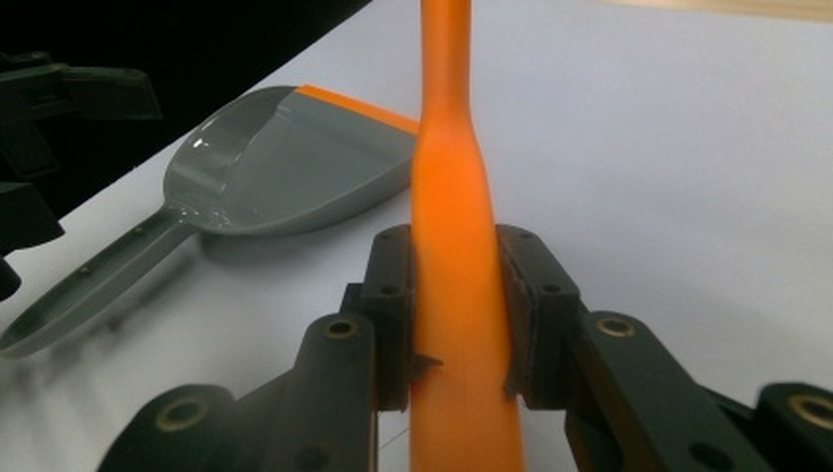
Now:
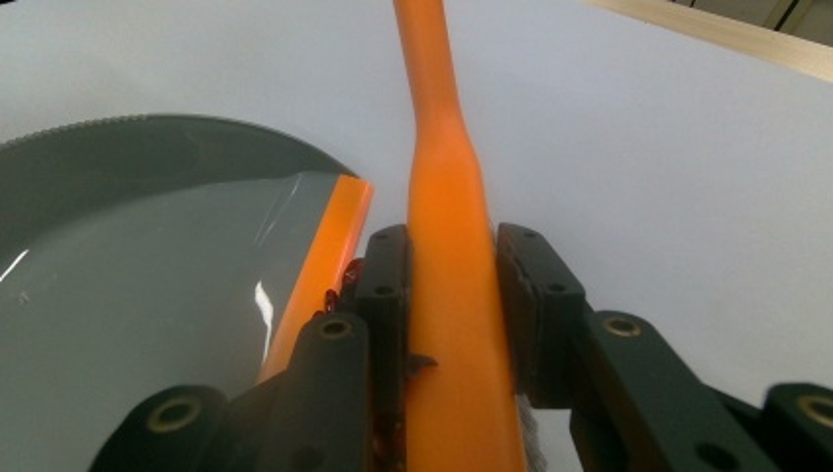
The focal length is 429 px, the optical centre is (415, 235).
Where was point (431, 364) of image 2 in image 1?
moved
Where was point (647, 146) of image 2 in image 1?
out of view
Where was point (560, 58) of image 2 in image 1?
[758, 112]
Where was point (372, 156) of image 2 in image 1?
hidden
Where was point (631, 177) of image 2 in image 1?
out of view
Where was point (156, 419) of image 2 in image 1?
on the gripper
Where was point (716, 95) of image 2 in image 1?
out of view
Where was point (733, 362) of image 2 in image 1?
out of view
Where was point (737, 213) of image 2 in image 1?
out of view
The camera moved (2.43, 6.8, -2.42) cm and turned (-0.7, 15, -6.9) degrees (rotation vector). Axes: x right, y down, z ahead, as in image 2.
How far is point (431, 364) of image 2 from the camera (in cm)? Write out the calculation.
Same point in image 1: it moved, so can't triangulate
Depth ≈ 8.0 cm
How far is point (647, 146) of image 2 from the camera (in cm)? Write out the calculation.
Same point in image 1: out of view, so can't triangulate
Depth ≈ 22.4 cm
